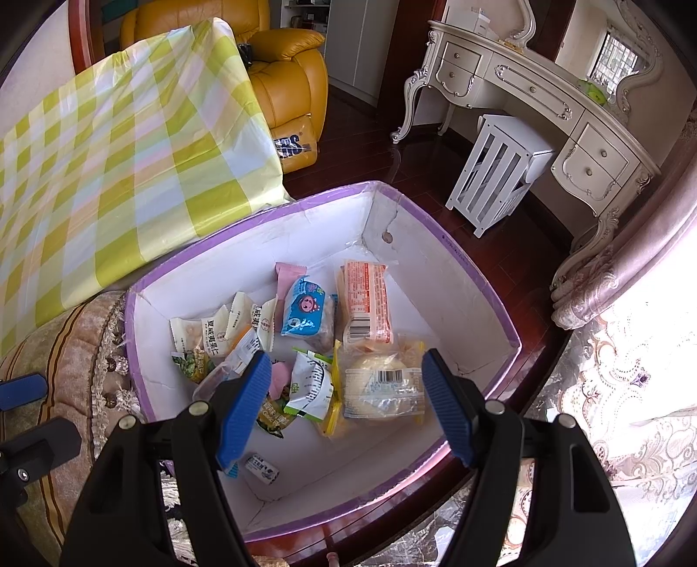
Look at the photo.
### distance from the purple-rimmed box at <474, 279> to the bun packet at <384, 385>, in inches? Answer in JSON.
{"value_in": 5.4}

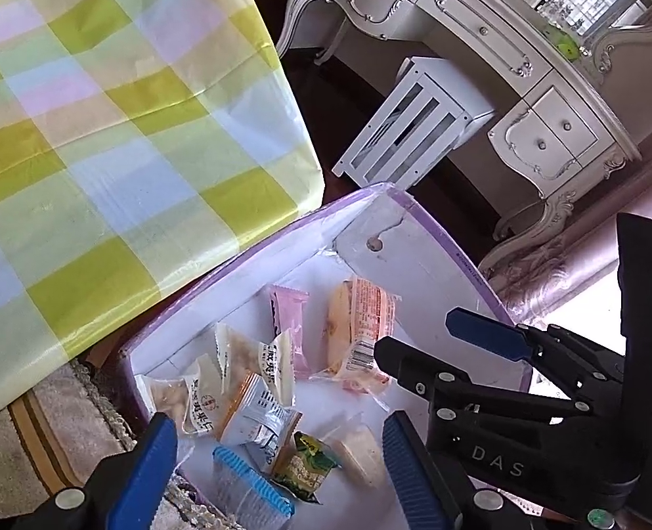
### distance from the spot at pixel <31, 206> to the blue bag at <247, 487>, in inches? Answer in JSON.
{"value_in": 8.4}

